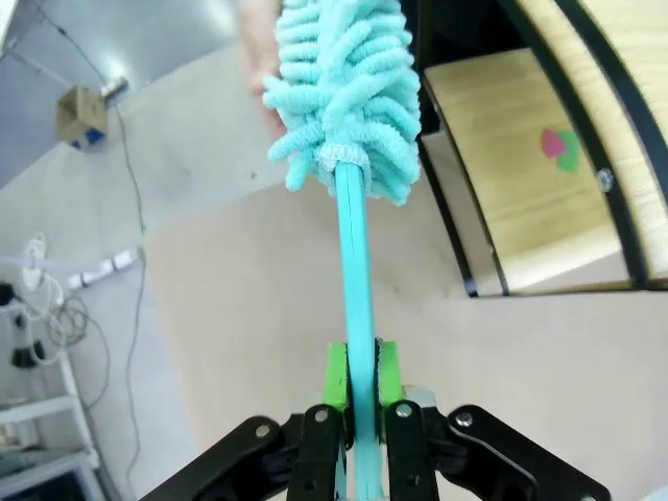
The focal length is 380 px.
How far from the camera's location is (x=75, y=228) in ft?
5.238

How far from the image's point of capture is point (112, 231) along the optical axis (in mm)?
1554

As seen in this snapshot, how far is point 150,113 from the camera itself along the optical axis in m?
1.606

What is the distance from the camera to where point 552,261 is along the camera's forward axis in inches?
10.26

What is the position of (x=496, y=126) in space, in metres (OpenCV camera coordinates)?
(0.130, -0.106, 0.279)

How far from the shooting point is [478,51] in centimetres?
29.4

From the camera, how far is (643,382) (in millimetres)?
371

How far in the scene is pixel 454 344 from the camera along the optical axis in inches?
16.57

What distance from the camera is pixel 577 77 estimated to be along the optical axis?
9.9 cm

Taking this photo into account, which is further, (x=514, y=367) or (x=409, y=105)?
(x=514, y=367)

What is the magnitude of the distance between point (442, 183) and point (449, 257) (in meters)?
0.091

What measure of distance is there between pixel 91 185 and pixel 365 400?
1.992m

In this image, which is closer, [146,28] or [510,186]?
[510,186]

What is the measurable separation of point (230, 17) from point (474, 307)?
1815 mm

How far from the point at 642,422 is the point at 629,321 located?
0.151 m

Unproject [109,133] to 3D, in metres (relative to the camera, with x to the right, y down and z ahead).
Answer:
(-1.181, -0.639, 1.641)

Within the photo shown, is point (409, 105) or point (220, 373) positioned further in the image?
point (220, 373)

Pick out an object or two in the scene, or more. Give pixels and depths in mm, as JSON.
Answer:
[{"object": "fluffy teal duster", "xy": [351, 93], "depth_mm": 127}]
